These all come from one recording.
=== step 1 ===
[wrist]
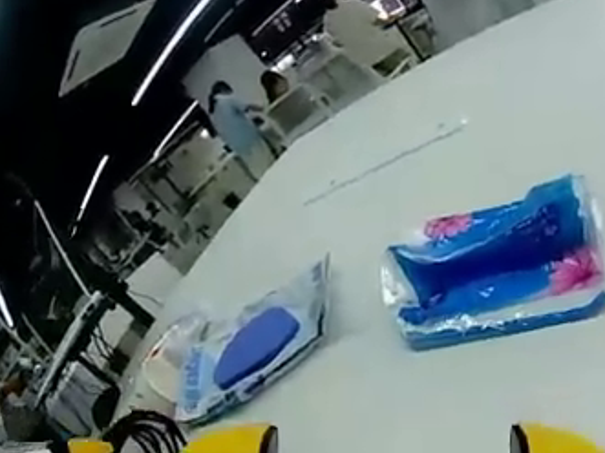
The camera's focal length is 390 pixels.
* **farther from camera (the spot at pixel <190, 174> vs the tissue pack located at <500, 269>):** the spot at pixel <190, 174>
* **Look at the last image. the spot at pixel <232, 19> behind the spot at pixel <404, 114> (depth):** 497.2 cm
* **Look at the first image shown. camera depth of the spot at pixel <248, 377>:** 32.3 cm
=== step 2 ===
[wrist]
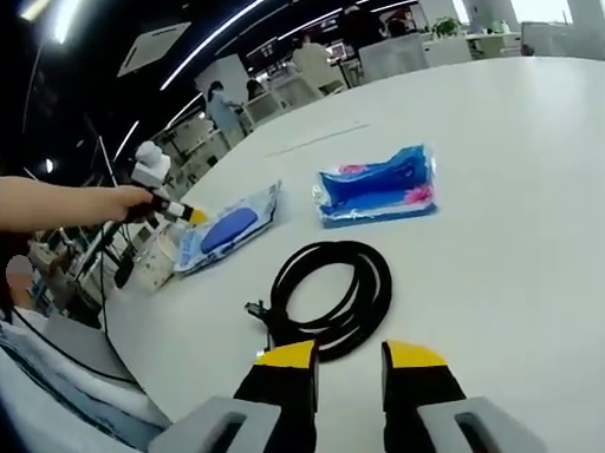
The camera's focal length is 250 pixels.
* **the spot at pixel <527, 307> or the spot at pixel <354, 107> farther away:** the spot at pixel <354, 107>
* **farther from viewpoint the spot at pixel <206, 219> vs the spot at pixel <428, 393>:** the spot at pixel <206, 219>
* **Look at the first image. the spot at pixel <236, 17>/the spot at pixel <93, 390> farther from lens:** the spot at pixel <236, 17>
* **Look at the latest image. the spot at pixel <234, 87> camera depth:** 523.5 cm
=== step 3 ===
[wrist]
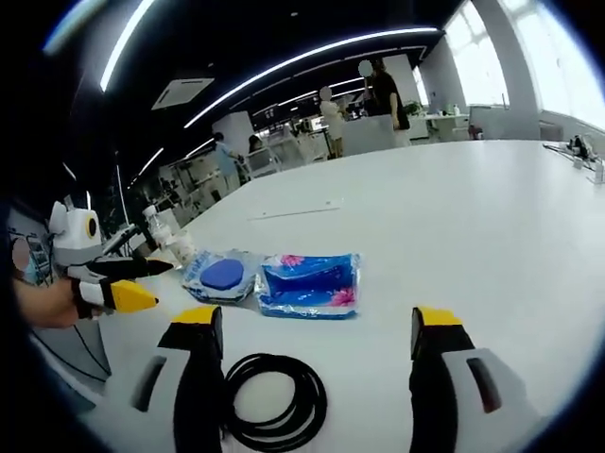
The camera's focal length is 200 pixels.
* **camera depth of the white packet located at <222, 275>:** 32.1 cm
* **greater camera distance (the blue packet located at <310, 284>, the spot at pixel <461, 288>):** the blue packet located at <310, 284>
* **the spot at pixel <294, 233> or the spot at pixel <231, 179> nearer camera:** the spot at pixel <294, 233>
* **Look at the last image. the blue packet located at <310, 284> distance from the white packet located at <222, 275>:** 17.7 cm
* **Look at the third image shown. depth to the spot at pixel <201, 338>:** 6.5 cm
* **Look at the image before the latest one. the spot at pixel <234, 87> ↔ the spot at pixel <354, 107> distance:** 579.7 cm
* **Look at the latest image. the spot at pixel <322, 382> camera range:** 13.1 cm
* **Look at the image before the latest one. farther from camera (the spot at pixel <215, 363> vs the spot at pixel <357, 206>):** the spot at pixel <357, 206>
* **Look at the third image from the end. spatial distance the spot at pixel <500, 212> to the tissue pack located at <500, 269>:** 6.1 cm
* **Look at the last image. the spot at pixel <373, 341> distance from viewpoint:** 16.2 cm
